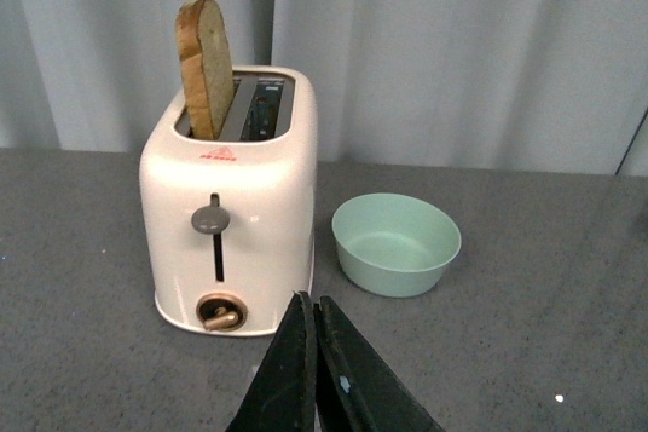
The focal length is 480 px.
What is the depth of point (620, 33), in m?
0.53
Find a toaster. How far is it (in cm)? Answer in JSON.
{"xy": [230, 200], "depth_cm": 30.5}
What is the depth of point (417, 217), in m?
0.49
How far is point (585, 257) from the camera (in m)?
0.50
